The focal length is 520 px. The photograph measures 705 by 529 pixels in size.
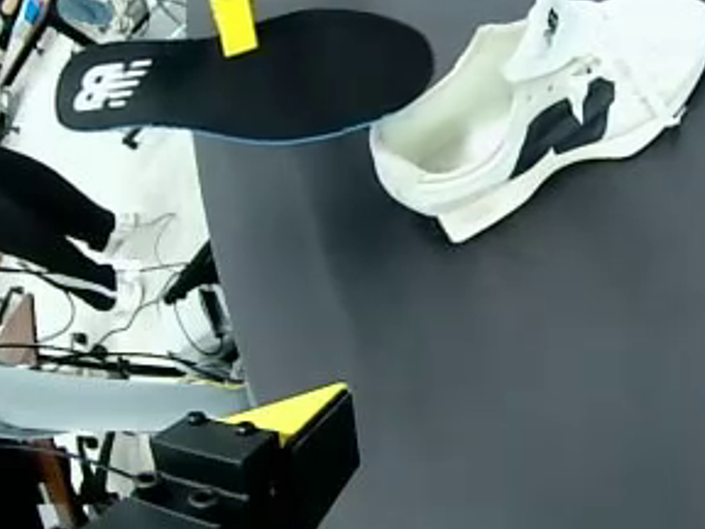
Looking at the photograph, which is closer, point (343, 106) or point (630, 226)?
point (343, 106)

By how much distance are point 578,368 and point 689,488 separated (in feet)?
0.412

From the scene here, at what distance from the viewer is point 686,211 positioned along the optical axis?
31.7cm

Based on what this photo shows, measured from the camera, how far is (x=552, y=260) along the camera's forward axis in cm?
36.9

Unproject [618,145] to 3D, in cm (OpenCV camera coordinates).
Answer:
(19.5, -8.9, 33.8)

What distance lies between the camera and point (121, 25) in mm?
1858

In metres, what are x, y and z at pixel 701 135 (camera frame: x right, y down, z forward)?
(0.262, -0.098, 0.317)

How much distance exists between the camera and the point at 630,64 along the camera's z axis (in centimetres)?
28.5

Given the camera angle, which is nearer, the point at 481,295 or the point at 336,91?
the point at 336,91

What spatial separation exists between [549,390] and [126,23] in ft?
6.994

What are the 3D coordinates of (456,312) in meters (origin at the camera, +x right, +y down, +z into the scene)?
(0.082, 0.038, 0.406)

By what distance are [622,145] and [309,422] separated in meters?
0.340

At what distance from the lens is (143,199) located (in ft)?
6.734

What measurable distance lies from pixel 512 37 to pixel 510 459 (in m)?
0.309

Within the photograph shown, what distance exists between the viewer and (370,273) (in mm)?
455

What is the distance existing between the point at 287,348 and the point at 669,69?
411 millimetres

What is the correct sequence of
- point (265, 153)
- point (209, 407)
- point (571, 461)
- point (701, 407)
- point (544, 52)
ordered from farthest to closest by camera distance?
1. point (209, 407)
2. point (265, 153)
3. point (571, 461)
4. point (701, 407)
5. point (544, 52)

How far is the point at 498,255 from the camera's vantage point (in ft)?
1.293

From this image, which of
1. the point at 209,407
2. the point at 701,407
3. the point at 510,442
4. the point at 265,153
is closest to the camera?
the point at 701,407

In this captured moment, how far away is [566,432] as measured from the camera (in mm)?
343

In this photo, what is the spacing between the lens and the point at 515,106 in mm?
296

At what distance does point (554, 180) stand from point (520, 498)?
0.255 m

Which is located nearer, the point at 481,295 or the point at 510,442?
the point at 510,442
